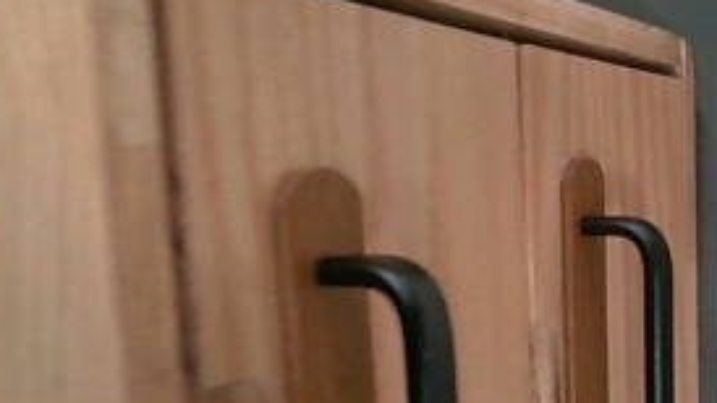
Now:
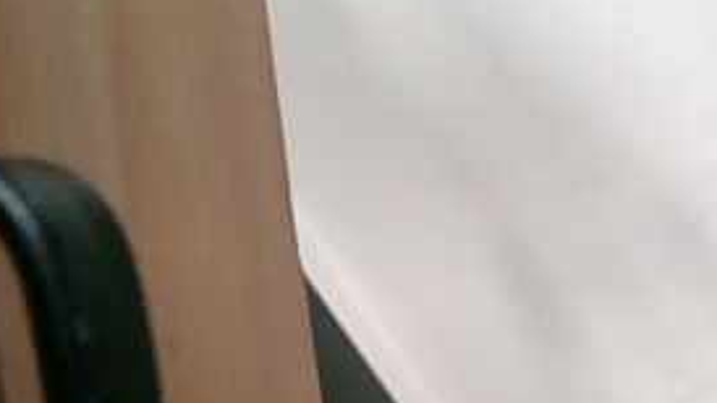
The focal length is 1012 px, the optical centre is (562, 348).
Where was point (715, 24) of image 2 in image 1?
out of view
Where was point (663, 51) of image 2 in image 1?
out of view
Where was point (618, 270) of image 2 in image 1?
out of view
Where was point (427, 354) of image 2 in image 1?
out of view
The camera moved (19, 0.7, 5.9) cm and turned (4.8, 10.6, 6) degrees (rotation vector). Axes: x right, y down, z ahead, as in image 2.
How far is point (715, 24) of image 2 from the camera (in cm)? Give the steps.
Same point in image 1: out of view, so can't triangulate
Depth by eye ≈ 34.1 cm
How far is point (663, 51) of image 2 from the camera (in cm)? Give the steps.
Same point in image 1: out of view, so can't triangulate
Depth by eye ≈ 34.7 cm
